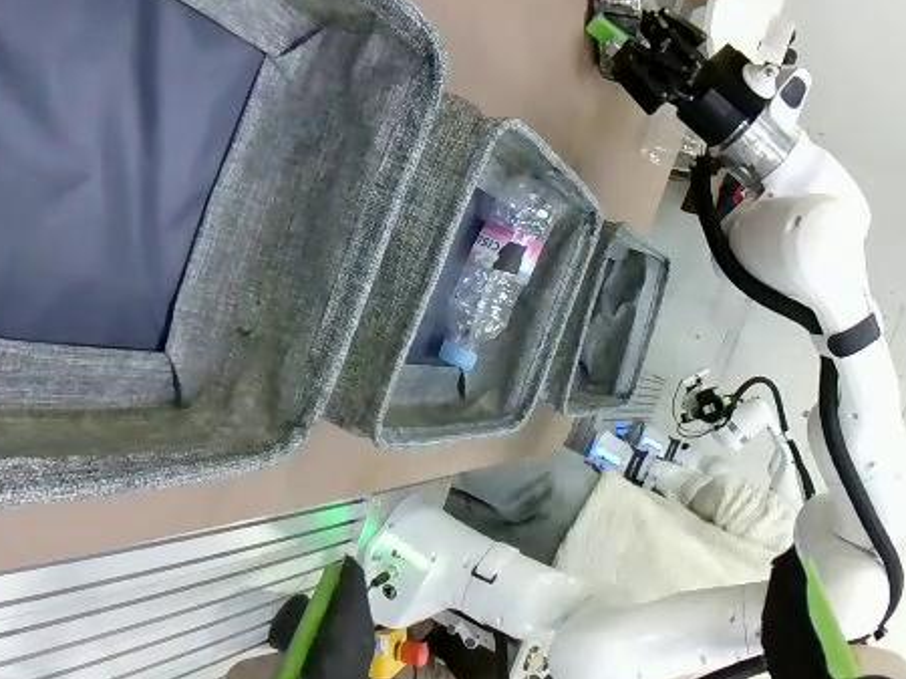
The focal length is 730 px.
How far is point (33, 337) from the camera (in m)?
0.266
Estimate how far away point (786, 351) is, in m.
3.539
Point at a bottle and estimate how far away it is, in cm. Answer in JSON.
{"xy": [508, 244], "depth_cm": 58.0}
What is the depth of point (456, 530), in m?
1.006
